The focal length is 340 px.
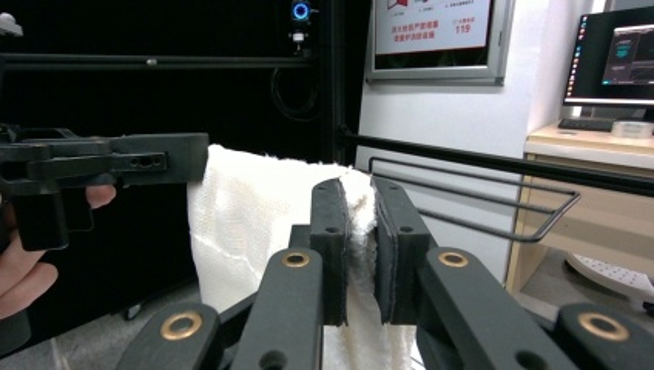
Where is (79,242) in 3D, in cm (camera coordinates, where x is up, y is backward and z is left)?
(-21.0, -120.5, 89.5)

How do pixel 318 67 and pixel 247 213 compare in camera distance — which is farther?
pixel 318 67

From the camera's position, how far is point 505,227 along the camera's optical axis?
1334mm

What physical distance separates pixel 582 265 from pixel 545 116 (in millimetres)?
733

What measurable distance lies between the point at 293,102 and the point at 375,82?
1.349 ft

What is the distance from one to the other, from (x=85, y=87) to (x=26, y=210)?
1.109 m

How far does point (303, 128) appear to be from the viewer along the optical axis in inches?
63.21

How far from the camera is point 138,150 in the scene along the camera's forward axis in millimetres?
158

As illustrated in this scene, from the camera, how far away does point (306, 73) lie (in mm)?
1508

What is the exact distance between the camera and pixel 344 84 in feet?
4.725

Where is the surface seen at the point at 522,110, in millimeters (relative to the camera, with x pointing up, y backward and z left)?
(267, -1189, -699)

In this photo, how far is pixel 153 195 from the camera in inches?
52.49

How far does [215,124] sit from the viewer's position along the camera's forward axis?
132.4cm

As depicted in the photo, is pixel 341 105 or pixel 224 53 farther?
pixel 341 105

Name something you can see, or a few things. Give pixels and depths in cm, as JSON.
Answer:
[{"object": "towel", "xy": [255, 224], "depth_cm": 16.0}]

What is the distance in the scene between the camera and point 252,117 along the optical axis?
1.417 metres

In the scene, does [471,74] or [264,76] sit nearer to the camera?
[471,74]

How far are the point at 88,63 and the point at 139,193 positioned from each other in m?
0.537
